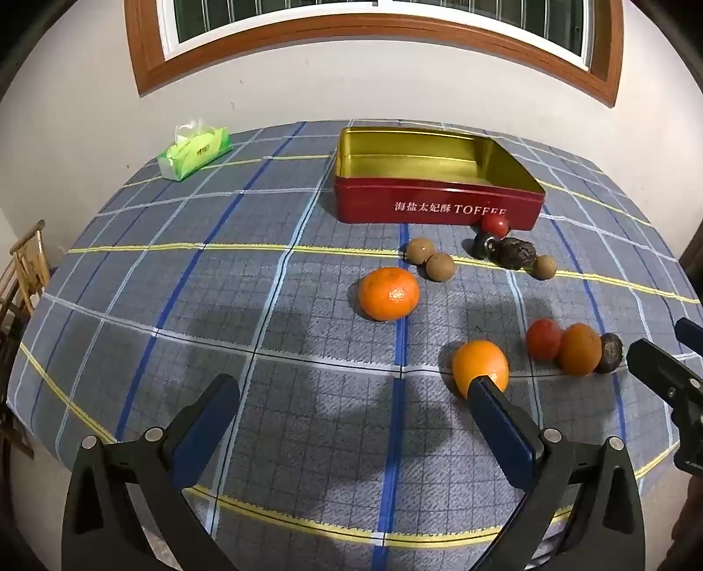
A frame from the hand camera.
* **width of the orange at (389, 292) in scene:** 43 millimetres
* **the green tissue pack z-depth:** 378 millimetres
* **spatial distance the orange at (389, 292) to the green tissue pack at (198, 143):** 461 millimetres
